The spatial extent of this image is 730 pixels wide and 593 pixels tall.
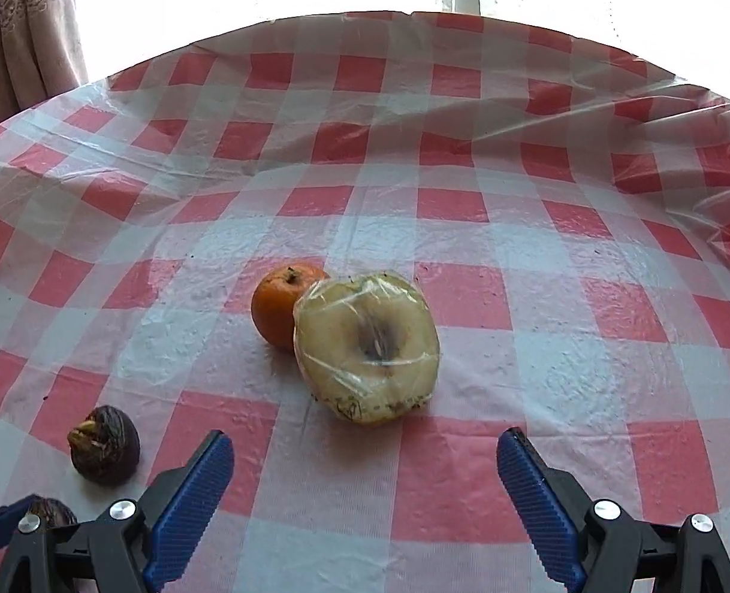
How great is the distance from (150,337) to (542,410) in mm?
224

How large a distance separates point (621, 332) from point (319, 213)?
0.770ft

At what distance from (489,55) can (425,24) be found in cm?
8.7

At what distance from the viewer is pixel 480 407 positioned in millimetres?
156

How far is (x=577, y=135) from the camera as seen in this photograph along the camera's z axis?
0.343 m

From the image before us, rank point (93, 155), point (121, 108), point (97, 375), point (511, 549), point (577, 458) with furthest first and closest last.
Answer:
point (121, 108) → point (93, 155) → point (97, 375) → point (577, 458) → point (511, 549)

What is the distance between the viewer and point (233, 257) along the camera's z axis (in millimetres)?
254

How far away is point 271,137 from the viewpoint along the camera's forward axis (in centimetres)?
37.9

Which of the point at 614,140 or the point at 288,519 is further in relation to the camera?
the point at 614,140

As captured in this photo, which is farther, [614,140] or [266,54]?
[266,54]

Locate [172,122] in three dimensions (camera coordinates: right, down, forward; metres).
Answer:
(-0.237, -0.223, 0.379)

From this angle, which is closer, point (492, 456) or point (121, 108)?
point (492, 456)

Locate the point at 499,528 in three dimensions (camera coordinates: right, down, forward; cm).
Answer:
(5.3, 8.8, 11.5)

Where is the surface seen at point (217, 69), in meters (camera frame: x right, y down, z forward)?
(-0.190, -0.303, 0.389)

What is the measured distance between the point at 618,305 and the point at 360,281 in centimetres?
17.3

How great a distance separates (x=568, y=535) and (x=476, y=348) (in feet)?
0.417

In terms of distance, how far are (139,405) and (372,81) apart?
1.324ft

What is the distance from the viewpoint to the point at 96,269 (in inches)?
10.63

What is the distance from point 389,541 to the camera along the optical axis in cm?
11.6

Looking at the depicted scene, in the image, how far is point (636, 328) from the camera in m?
0.185

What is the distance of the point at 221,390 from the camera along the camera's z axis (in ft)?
0.561

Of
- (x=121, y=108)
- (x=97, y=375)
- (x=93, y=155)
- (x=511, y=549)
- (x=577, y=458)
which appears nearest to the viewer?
(x=511, y=549)

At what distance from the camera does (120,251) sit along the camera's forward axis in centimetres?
28.5
